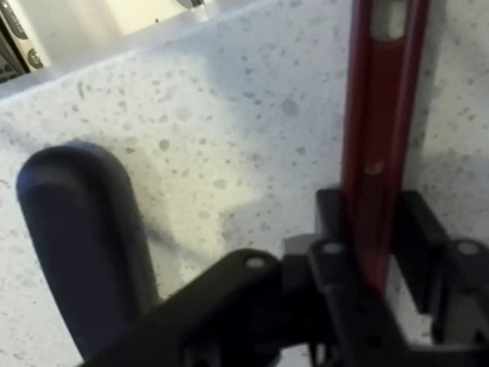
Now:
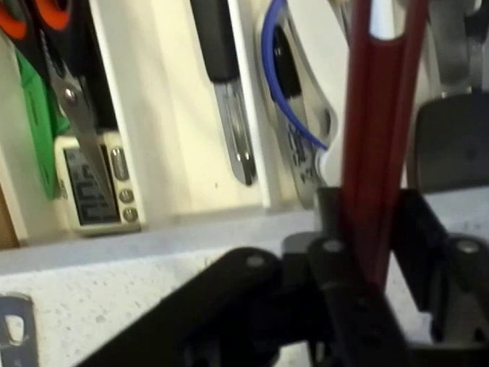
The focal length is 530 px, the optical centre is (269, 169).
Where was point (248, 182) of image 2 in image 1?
[194, 1]
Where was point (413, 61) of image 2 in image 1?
moved
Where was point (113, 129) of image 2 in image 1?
out of view
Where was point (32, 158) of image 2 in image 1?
out of view
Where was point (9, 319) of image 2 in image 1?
out of view
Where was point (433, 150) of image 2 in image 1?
out of view
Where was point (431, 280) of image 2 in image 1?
on the gripper
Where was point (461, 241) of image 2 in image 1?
on the gripper
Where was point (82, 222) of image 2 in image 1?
out of view
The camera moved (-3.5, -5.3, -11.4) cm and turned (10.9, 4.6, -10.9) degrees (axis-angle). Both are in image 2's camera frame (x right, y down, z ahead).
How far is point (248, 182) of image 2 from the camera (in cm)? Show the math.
Match in image 1: (194, 1)
Lens distortion: small
Without the rotation = (194, 1) rotated by (-10.9, -4.6, 10.9) degrees = (177, 90)
Shift in y = 90 − 182 = -92 px
Pixels from centre = 90 − 169 = -79 px
Depth = (focal length × move down − pixels from centre × move ahead) ÷ shift = (530 × (-5.3) − (-79) × (-11.4)) ÷ (-92) = (-2809 − 900.6) ÷ (-92) = -3709.6 ÷ (-92) = 40.3 cm
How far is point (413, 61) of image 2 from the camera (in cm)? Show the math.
Match in image 1: it moved, so can't triangulate
Estimated depth ≈ 14.0 cm
